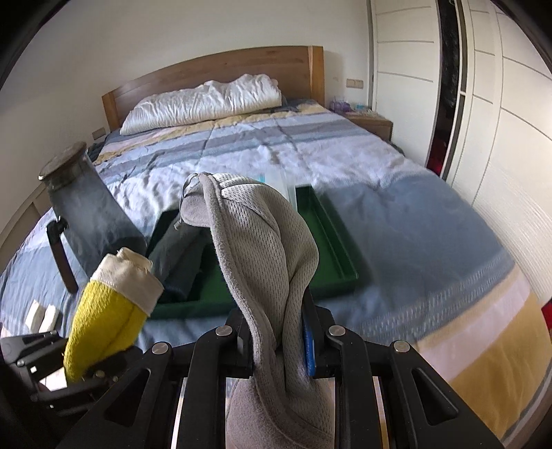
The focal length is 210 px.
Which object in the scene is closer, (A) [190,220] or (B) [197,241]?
(A) [190,220]

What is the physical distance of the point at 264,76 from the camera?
1055 millimetres

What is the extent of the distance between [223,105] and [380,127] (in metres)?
1.154

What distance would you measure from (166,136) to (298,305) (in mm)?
1254

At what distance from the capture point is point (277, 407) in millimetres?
65

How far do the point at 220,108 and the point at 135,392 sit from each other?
1268mm

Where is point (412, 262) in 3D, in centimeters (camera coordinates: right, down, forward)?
(21.0, 4.1, 28.9)

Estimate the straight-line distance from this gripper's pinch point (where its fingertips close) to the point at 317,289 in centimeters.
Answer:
13.9

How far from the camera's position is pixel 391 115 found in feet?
4.219

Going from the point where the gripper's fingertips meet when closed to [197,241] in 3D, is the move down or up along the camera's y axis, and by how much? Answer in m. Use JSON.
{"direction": "up", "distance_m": 0.029}

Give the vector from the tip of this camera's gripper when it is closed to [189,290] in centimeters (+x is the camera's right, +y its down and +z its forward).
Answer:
(-12.3, 3.7, 13.8)

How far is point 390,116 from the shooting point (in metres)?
1.308

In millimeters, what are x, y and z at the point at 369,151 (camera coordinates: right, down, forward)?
(284, -268, 590)

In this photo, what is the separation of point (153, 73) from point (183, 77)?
25.7 cm

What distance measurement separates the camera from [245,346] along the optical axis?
0.237 ft

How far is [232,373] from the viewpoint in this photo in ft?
0.211

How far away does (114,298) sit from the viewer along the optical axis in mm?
109

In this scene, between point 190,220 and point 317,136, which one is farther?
point 317,136

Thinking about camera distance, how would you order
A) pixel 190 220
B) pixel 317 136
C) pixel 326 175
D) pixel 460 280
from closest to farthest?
pixel 190 220 < pixel 460 280 < pixel 326 175 < pixel 317 136

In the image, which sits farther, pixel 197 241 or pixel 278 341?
pixel 197 241

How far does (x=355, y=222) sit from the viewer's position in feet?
1.187

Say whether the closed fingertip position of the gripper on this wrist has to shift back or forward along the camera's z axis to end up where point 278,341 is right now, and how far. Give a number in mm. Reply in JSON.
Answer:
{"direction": "back", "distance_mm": 43}

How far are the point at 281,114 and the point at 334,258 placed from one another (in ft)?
3.261

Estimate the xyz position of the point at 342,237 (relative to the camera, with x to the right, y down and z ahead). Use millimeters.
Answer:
(103, 1, 335)

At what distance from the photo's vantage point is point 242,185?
110 millimetres

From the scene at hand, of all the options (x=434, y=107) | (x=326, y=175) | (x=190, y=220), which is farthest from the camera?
(x=434, y=107)

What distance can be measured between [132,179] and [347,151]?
29.01 inches
